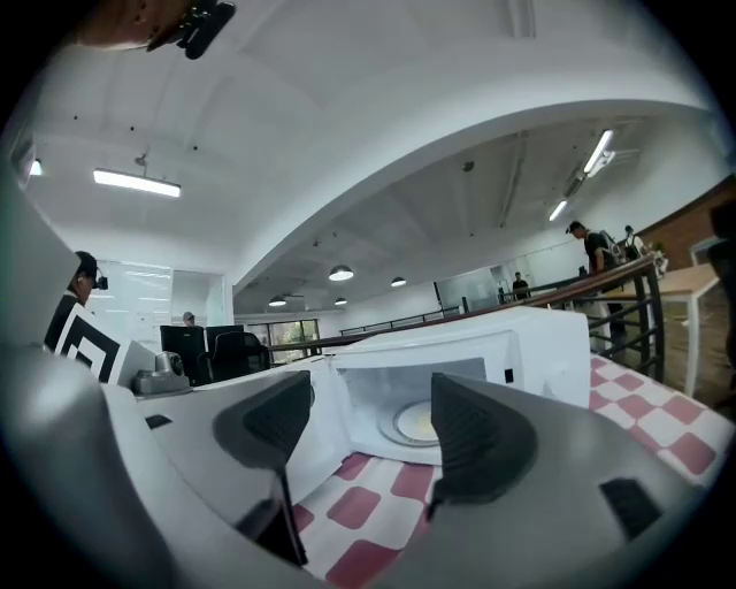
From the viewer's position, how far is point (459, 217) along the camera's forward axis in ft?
12.38

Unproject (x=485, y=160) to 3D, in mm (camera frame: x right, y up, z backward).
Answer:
(1926, 2158, -2164)

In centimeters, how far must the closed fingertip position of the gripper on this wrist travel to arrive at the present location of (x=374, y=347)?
21.2

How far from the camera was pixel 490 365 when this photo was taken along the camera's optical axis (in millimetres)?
212

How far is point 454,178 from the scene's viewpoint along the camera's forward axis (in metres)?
2.61

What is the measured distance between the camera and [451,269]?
4.92 meters

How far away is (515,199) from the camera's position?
302.6 cm

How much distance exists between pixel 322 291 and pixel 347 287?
0.90 meters

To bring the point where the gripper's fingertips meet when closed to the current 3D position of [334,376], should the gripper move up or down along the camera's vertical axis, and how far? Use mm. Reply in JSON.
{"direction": "down", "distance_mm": 130}

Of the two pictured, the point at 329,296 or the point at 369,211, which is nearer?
the point at 369,211

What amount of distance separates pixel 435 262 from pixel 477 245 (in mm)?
1382

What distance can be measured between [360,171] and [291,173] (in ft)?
4.22

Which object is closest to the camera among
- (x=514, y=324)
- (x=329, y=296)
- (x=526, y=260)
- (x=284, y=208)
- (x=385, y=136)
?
(x=514, y=324)

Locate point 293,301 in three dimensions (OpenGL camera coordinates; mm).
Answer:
(-2546, -394, -5527)

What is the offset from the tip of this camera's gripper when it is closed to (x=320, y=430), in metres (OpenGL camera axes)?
(-0.086, -0.212, -0.161)

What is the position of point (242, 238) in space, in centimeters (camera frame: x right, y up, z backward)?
(-239.4, 96.5, -275.6)

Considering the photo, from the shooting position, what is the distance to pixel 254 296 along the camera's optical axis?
15.852ft

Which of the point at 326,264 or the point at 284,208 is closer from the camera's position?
the point at 284,208

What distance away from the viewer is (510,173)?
236.2 cm

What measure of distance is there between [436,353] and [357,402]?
0.864 ft

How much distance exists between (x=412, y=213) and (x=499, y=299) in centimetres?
362.9

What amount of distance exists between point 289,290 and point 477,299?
19.228ft

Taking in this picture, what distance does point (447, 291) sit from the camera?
5.31 m

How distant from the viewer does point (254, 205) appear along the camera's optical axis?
8.217 ft

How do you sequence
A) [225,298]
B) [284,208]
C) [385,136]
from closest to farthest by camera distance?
1. [385,136]
2. [284,208]
3. [225,298]

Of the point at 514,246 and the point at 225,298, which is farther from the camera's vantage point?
the point at 514,246

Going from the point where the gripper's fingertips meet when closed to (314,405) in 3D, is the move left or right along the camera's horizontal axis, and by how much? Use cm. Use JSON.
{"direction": "left", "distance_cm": 9.5}
